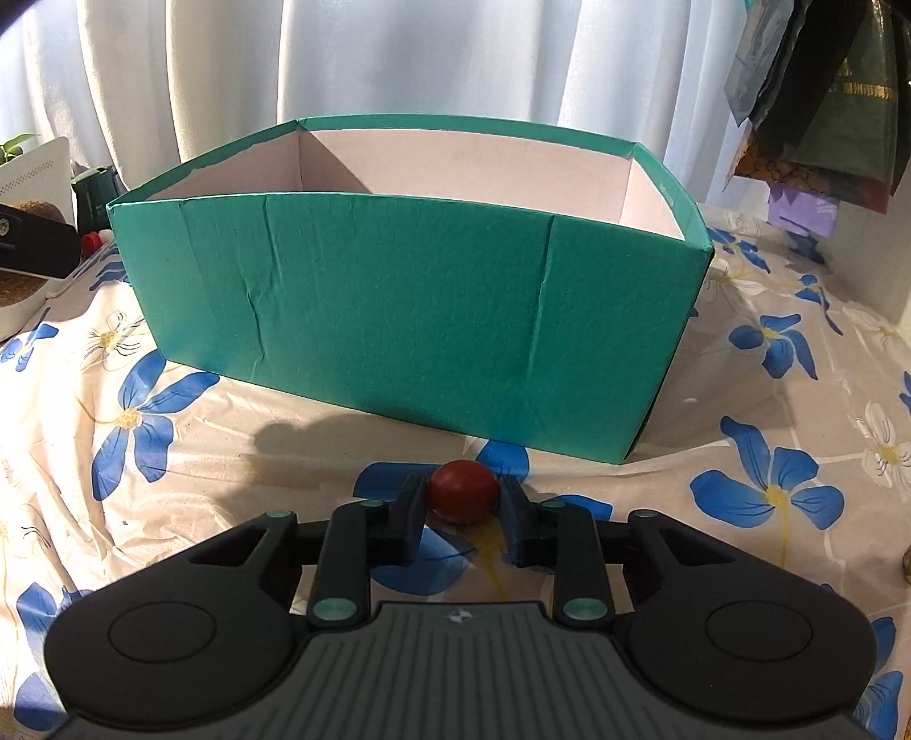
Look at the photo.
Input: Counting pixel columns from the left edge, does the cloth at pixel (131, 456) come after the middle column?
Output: no
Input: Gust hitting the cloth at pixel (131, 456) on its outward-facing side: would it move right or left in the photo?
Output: right
